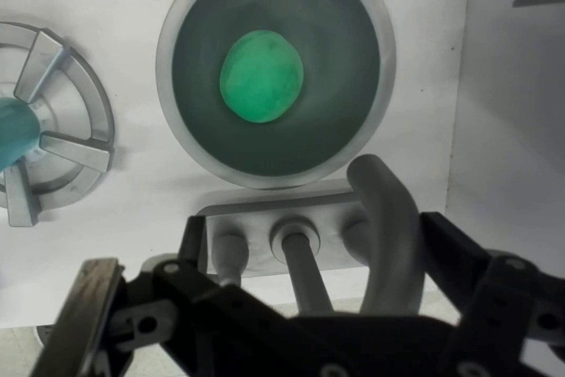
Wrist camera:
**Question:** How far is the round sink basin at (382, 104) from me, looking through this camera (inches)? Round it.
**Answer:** 11 inches

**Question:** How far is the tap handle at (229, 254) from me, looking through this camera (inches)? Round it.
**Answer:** 12 inches

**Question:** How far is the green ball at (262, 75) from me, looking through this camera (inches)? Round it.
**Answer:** 11 inches

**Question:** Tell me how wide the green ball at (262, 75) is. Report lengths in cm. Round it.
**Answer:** 7 centimeters

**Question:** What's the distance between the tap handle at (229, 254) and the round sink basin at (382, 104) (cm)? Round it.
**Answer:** 16 centimeters

